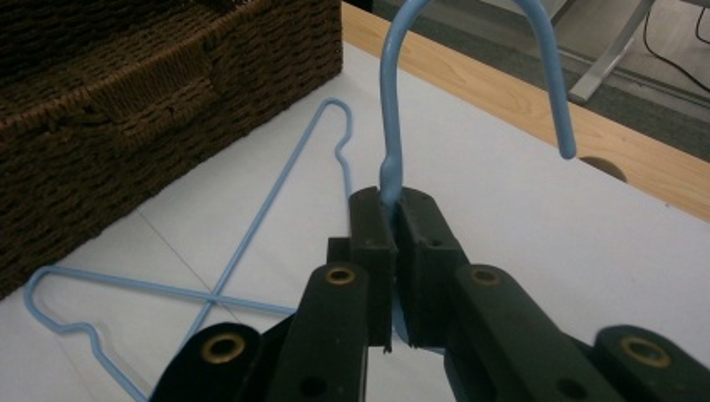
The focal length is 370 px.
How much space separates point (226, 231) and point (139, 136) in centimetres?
9.5

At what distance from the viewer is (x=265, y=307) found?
0.26 m

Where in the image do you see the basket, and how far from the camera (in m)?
(151, 92), 0.254 m

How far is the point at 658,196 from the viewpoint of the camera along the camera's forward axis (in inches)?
13.14

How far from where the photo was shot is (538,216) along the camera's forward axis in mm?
298

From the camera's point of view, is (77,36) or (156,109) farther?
(77,36)

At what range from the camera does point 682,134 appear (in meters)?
1.24

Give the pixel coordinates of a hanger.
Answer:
[394, 180]

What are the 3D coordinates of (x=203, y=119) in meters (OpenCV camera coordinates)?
(-0.129, -0.069, 0.310)

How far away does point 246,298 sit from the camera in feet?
0.86

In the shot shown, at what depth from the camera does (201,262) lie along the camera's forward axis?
0.916 ft

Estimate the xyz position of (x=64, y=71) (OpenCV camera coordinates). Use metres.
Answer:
(-0.329, -0.147, 0.410)

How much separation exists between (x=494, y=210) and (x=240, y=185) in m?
0.22

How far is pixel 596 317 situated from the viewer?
9.94 inches

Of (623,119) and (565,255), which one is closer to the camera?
(565,255)

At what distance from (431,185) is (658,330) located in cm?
18.8

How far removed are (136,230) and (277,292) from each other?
0.13 meters

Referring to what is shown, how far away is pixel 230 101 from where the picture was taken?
322 millimetres

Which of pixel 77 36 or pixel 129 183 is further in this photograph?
pixel 77 36
